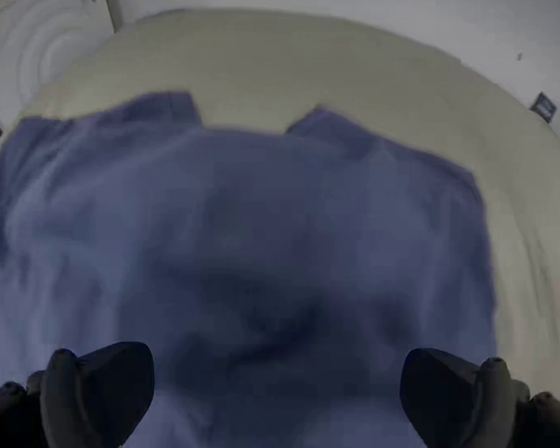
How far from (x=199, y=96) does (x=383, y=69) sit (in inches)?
9.79

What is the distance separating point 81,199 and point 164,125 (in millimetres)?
94

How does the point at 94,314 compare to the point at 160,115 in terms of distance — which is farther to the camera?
the point at 160,115

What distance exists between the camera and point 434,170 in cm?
16.4

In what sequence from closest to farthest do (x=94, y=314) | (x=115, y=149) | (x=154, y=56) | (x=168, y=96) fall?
1. (x=94, y=314)
2. (x=115, y=149)
3. (x=168, y=96)
4. (x=154, y=56)

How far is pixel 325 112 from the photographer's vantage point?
0.180m

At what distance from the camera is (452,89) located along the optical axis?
11.04 inches

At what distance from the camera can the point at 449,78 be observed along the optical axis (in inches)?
12.46

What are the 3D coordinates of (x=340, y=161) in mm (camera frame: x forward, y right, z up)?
(163, 44, 46)

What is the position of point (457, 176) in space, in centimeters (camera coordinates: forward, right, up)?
(16.3, 15.6, 4.4)

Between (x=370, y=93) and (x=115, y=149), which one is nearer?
(x=115, y=149)

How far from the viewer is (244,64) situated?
225 mm

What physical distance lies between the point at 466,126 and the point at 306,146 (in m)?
0.227

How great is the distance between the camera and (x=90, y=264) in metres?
0.134

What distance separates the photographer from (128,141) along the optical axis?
0.526ft

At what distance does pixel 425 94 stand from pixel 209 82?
0.265 meters

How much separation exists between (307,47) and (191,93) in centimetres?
19.5

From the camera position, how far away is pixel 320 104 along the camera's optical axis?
0.187 m

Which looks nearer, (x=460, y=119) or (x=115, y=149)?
(x=115, y=149)

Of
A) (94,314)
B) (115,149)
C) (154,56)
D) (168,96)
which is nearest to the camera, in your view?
(94,314)

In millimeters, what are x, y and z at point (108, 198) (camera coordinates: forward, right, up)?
(151, -135, 23)

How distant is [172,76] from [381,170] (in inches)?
9.49

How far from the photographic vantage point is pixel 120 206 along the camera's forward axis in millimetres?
150
